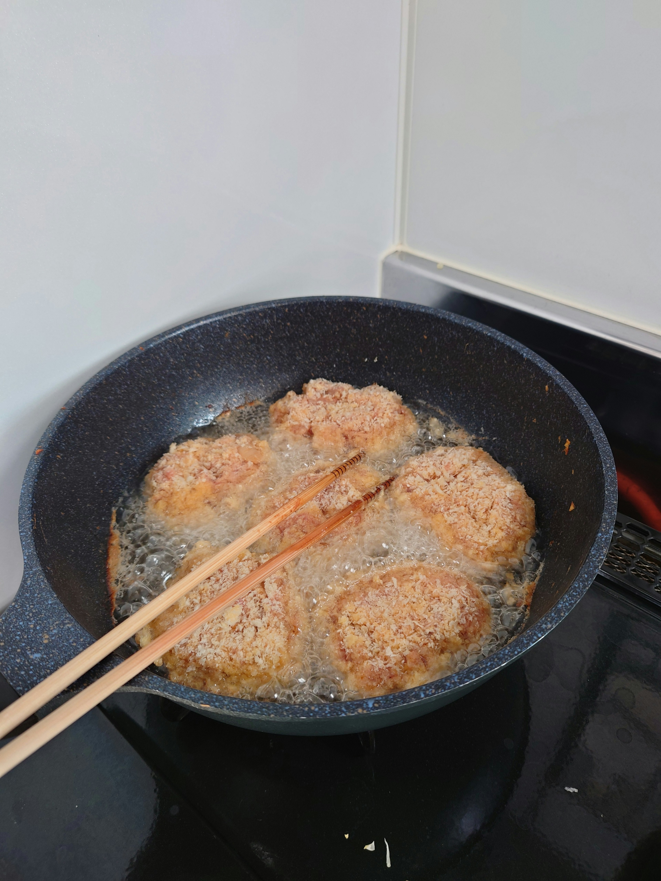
how far away is the pan edge lip @ x=393, y=697 from the camera in this shot -> about 27.0 cm
The golden fried croquette @ x=403, y=626 is how far from the camera? -> about 34.9 cm
how far is it the pan edge lip @ x=393, y=697 to the golden fried croquette @ x=403, y=626 -> about 8.0 cm
If I drew a straight line from the surface at x=84, y=210 to the surface at x=580, y=117, how long would it be? -> about 27.7 cm
Is the surface at x=580, y=117 farther from the camera than the surface at x=372, y=92, or is it the other way around? -> the surface at x=372, y=92
How far back from the lens is the surface at x=84, y=210? -> about 37.2 cm
what depth is the surface at x=85, y=385 at -> about 40.4 cm
